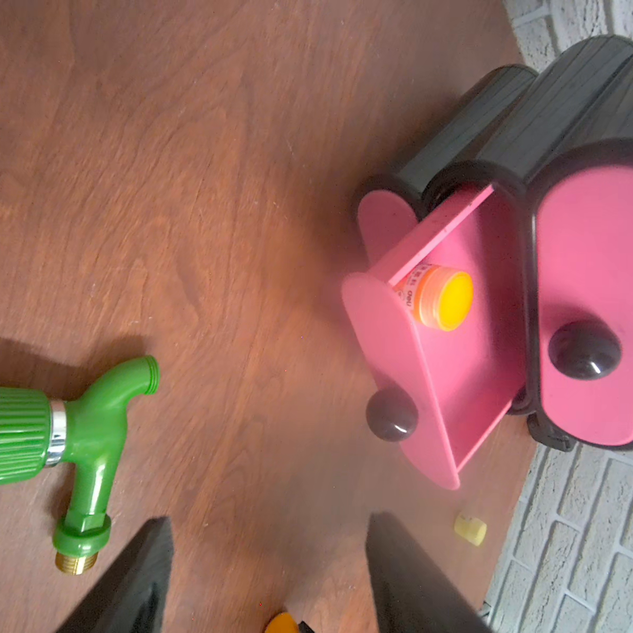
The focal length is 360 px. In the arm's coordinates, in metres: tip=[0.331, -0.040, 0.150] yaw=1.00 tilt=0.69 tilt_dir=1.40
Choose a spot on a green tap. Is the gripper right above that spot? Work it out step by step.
Green tap: at (18, 431)
Where the gripper would land: (139, 384)
Offset right in the picture ≈ -0.053 m
Offset up in the picture ≈ -0.001 m
Picture right, in the arm's axes = (cos(yaw), sin(yaw)) = (cos(1.00), sin(1.00)) = (0.540, 0.841)
Picture up, in the arm's axes = (-sin(yaw), cos(yaw)) = (-0.841, 0.540)
Move = offset right × picture right + offset up × picture up = -0.053 × (0.540, 0.841) + (-0.001) × (-0.841, 0.540) = (-0.028, -0.045) m
New position = tip + move = (0.331, -0.040) + (-0.028, -0.045) = (0.303, -0.085) m
Length of the move = √((-0.028)² + (-0.045)²) = 0.053 m
Lined up (within 0.02 m)? 0.053 ≥ 0.02, so no
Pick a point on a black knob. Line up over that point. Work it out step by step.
Black knob: at (584, 350)
Where the gripper would land: (139, 384)
Offset right in the picture ≈ 0.196 m
Offset up in the picture ≈ 0.014 m
Picture right, in the arm's axes = (cos(yaw), sin(yaw)) = (cos(1.00), sin(1.00)) = (0.540, 0.841)
Picture up, in the arm's axes = (-sin(yaw), cos(yaw)) = (-0.841, 0.540)
Move = offset right × picture right + offset up × picture up = 0.196 × (0.540, 0.841) + 0.014 × (-0.841, 0.540) = (0.094, 0.172) m
New position = tip + move = (0.331, -0.040) + (0.094, 0.172) = (0.425, 0.132) m
Length of the move = √(0.094² + 0.172²) = 0.196 m
Already lined up (within 0.02 m)? 0.196 ≥ 0.02, so no
